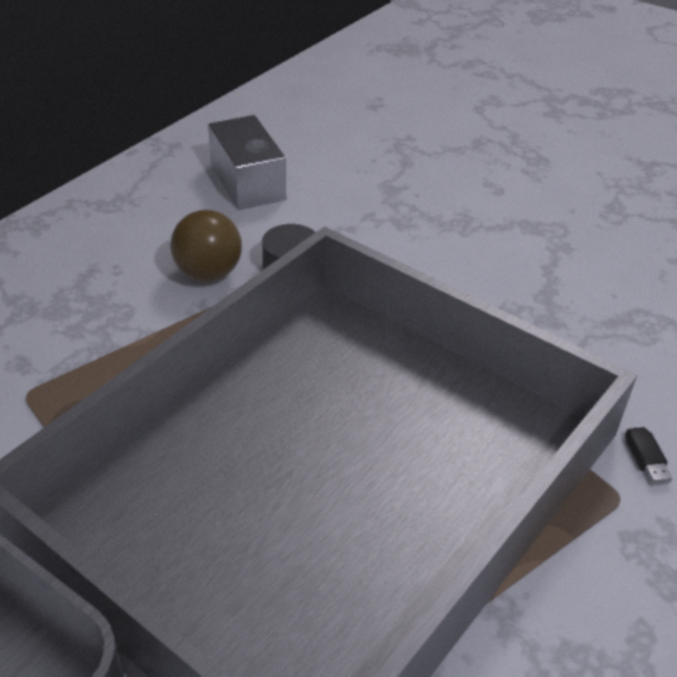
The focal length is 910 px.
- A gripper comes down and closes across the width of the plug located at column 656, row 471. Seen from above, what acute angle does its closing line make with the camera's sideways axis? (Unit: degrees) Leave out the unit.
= 11
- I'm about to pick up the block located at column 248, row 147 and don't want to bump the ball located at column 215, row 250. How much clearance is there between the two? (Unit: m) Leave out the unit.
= 0.062
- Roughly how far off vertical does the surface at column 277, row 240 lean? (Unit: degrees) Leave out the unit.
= 90
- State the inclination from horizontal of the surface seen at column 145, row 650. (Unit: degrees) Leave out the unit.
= 90
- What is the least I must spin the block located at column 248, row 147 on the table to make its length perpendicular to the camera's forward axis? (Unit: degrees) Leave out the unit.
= 67
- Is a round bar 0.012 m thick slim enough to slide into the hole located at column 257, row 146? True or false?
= True
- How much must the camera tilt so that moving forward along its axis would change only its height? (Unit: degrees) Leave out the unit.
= 48
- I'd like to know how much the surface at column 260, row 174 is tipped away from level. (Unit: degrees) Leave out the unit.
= 90
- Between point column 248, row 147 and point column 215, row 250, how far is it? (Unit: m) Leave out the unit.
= 0.152
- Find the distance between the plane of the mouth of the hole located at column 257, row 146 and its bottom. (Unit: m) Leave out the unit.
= 0.008
